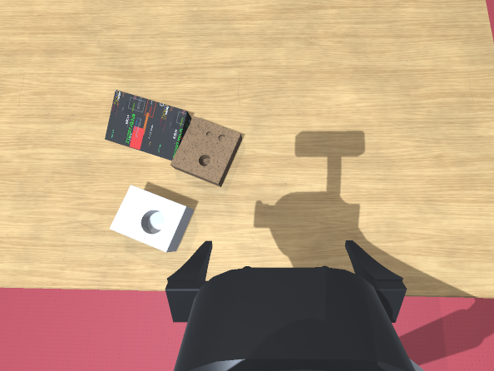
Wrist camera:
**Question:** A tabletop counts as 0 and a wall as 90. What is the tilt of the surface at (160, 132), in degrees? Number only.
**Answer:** 18

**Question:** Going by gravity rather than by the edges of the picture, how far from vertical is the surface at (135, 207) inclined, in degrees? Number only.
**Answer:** 90

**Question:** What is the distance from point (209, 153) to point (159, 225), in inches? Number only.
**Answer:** 4

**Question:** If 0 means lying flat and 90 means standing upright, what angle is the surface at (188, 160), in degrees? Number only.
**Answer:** 0

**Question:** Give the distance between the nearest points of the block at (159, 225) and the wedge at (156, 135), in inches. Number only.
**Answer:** 2

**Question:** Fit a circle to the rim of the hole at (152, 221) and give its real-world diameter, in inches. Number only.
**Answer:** 1

